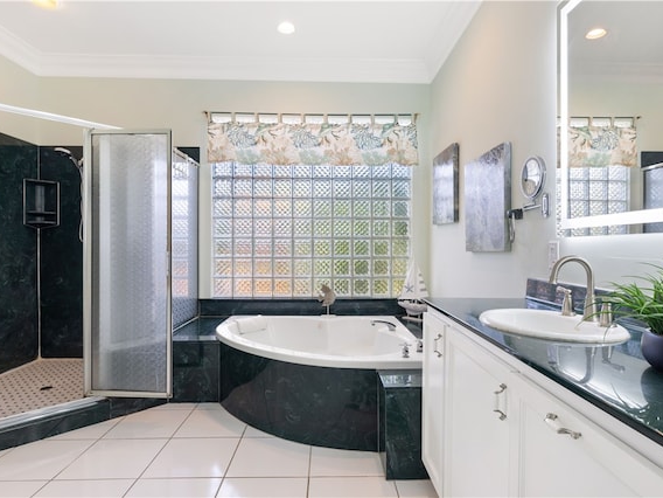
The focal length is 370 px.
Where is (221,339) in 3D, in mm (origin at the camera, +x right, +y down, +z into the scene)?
(-766, 630, 2628)

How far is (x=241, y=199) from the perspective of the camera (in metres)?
3.39

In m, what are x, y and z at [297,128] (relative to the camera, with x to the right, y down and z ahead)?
(-0.30, -1.05, 3.26)

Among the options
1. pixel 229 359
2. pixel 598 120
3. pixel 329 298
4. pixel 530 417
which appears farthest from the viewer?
pixel 329 298

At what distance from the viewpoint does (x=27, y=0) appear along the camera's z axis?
8.30 feet

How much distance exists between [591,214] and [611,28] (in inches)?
25.1

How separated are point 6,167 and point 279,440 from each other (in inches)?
116

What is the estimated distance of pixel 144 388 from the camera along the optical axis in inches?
99.1

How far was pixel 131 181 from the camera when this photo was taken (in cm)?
254

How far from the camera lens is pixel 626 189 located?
3.92 ft

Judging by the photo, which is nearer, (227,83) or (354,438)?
(354,438)

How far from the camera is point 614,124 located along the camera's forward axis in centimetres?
124

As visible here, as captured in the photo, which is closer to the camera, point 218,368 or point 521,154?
point 521,154

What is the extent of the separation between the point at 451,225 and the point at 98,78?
3.24m

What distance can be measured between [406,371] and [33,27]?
3576 mm

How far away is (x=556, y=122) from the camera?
1544 mm

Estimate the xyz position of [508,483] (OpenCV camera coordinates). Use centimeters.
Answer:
(44, 58, 92)

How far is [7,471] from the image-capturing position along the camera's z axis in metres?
1.90

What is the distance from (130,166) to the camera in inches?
99.8

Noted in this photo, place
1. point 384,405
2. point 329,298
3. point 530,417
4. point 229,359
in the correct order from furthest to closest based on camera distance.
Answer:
point 329,298 → point 229,359 → point 384,405 → point 530,417

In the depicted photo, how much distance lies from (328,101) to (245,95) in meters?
0.73

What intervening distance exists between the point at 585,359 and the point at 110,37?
3633mm

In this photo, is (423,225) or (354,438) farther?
(423,225)
